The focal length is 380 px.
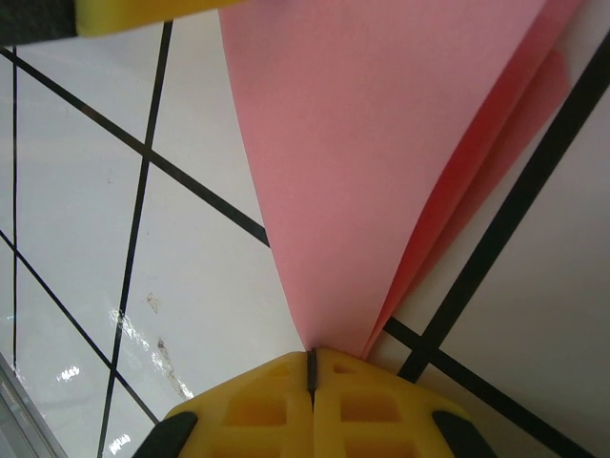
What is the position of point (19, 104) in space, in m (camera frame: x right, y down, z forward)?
(-0.128, -0.058, 0.168)

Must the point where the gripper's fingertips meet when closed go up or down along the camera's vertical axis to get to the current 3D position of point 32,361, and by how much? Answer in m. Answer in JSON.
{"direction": "down", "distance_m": 0.041}

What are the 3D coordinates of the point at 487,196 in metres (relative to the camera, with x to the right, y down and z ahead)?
(0.032, -0.006, 0.066)

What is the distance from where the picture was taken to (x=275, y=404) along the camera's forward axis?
70 mm

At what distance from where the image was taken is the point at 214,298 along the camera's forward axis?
11.4cm

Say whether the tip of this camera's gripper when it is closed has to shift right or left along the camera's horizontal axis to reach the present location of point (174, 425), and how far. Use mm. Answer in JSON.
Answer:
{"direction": "left", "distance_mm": 23}

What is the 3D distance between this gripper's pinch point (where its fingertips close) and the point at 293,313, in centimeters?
1.5

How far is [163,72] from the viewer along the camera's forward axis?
0.109 meters

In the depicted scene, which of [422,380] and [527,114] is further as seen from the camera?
[422,380]

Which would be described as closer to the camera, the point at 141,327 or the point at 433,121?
the point at 433,121

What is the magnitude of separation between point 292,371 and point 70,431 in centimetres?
19.9

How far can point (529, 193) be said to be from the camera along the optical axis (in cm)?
6.3

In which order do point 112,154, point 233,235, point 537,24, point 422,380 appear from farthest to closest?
point 112,154
point 233,235
point 422,380
point 537,24

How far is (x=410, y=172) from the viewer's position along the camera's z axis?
0.070m

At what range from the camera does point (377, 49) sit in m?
0.069

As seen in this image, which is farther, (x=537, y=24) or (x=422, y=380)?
(x=422, y=380)

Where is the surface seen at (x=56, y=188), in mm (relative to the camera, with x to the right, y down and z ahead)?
(-108, -19, 162)

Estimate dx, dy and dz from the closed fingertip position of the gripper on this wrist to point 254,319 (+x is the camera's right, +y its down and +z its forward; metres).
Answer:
(-0.016, -0.010, 0.013)

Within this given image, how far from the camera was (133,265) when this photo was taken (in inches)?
5.38

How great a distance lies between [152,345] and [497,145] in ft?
0.429

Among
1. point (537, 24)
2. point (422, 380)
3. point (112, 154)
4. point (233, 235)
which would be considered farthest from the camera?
point (112, 154)

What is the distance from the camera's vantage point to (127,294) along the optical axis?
0.143m

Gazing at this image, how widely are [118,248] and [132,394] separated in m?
0.064

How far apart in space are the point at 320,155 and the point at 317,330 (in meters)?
0.042

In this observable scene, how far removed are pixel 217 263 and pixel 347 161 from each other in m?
0.053

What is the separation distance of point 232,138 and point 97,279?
0.322 feet

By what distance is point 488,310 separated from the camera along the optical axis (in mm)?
70
